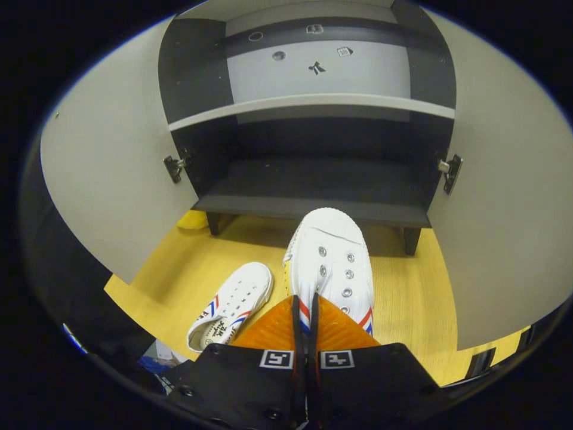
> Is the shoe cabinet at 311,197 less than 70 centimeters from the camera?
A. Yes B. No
A.
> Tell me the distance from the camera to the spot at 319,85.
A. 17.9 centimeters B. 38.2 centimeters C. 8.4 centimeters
B.
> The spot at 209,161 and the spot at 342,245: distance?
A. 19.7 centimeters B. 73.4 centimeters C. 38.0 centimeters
C.
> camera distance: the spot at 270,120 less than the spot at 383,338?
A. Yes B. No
B.
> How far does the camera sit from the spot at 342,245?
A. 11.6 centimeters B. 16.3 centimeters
B.
